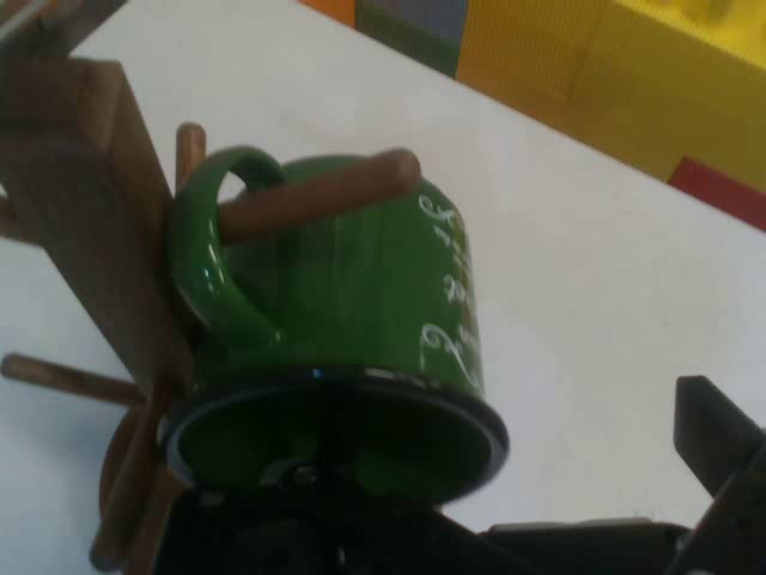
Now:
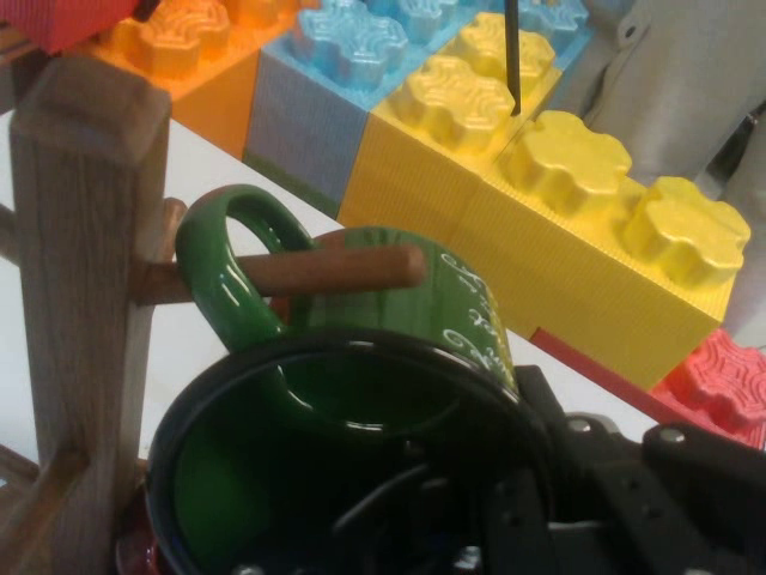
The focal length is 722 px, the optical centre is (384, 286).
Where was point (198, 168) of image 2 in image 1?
[301, 41]
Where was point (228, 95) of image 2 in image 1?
out of view
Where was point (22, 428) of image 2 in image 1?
hidden
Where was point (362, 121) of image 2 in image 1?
out of view
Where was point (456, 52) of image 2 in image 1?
out of view
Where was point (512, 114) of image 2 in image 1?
out of view
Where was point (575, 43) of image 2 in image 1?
out of view
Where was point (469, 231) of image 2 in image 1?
[600, 59]
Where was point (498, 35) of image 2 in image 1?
out of view
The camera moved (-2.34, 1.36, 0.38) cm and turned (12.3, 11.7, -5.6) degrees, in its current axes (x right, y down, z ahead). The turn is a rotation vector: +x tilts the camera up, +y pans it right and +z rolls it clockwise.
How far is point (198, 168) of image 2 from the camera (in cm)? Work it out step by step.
Same point in image 1: (301, 41)
Lens distortion: small
Corrected for the turn = (301, 41) rotated by (-12.3, -11.7, 5.6) degrees = (171, 184)
Parallax in x = 171 - 198 = -27 px
Pixels from centre = 171 - 384 = -213 px
Depth = (focal length × move right - pixels from centre × move ahead) / parallax = (722 × (-2.34) - (-213) × 0.38) / (-27) = (-1689.48 - (-80.94)) / (-27) = -1608.54 / (-27) = 59.6 cm
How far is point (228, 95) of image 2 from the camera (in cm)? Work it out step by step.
Same point in image 1: out of view, so can't triangulate
Depth ≈ 95.1 cm
